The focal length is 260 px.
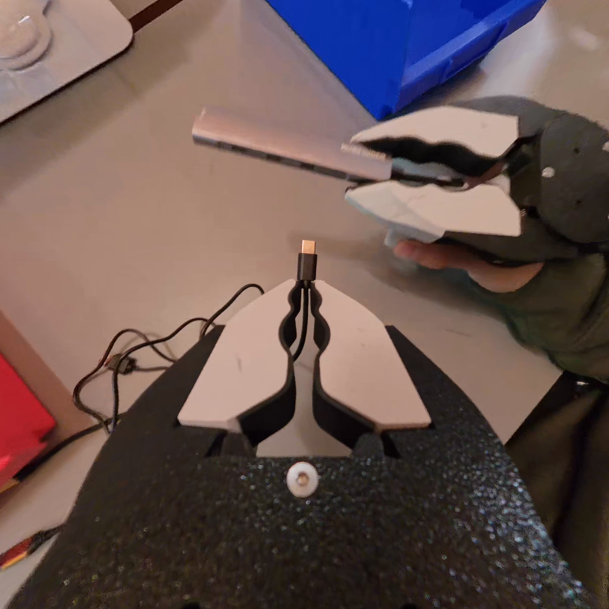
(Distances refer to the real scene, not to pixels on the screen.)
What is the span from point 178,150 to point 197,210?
0.073m

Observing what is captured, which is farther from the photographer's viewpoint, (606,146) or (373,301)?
(373,301)

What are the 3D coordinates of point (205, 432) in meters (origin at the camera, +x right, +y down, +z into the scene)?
(-0.024, 0.031, 0.061)

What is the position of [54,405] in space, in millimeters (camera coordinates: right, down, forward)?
(-220, 88, 224)

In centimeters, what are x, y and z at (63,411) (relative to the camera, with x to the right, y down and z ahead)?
(-21.1, 9.4, 22.4)

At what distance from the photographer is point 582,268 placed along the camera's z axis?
0.570ft

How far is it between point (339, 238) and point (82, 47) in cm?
36.2

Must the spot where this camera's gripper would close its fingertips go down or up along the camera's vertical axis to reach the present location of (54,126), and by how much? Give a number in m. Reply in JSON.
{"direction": "up", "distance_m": 0.180}

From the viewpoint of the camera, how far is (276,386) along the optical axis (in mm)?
72

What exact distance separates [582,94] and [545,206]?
0.311 metres

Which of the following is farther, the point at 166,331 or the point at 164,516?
the point at 166,331

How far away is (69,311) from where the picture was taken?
240 mm

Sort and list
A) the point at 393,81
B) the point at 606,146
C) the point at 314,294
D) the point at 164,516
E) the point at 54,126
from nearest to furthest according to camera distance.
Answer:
the point at 164,516 < the point at 314,294 < the point at 606,146 < the point at 393,81 < the point at 54,126

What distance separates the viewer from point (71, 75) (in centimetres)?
28.0

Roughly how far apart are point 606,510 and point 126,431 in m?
0.291

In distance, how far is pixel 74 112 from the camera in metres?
0.277

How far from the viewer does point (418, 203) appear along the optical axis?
0.434ft

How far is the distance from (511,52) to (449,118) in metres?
0.301

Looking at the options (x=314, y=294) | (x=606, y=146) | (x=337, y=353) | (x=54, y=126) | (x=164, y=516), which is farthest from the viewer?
(x=54, y=126)

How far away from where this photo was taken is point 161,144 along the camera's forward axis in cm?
27.2

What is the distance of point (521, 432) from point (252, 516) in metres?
0.320

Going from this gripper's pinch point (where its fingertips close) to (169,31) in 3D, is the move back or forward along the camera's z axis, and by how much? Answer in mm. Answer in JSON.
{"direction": "forward", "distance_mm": 154}

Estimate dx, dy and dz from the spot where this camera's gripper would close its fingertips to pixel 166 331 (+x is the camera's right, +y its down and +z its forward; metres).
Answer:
(-0.128, 0.036, 0.095)

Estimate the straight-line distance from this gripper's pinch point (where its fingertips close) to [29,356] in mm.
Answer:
270

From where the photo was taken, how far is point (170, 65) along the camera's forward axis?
289mm

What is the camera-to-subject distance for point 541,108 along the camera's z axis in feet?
0.474

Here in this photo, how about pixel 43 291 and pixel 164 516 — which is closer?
pixel 164 516
